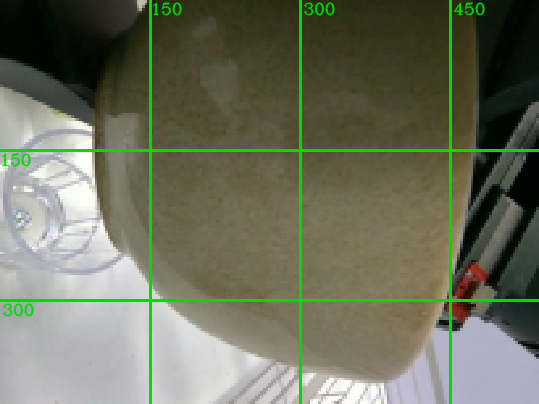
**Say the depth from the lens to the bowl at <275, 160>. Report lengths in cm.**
About 7 cm

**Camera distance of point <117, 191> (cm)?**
About 8 cm

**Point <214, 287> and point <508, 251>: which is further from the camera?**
Point <508, 251>

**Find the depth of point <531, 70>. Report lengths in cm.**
About 7 cm

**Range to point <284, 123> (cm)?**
About 7 cm

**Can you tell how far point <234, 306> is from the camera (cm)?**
About 8 cm

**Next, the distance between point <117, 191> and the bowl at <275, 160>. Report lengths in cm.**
About 4 cm

